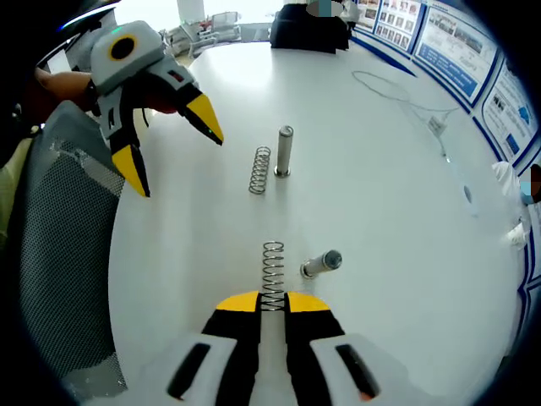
what's the real distance the spot at (330, 141) to the spot at (277, 348) Answer: 23.2 cm
what's the real distance the spot at (340, 103) to the spot at (314, 106) Answer: 5.7 cm
what's the real distance the spot at (154, 181) to the spot at (277, 276) Answer: 17.4 cm
Quick one: depth of the spot at (330, 141)? Answer: 20.7 cm
Identify whichever of the spot at (277, 348) and the spot at (340, 103) lies farther from the camera. Answer: The spot at (340, 103)
How far is the spot at (277, 276) from where the picture was taken? Answer: 14.1 cm
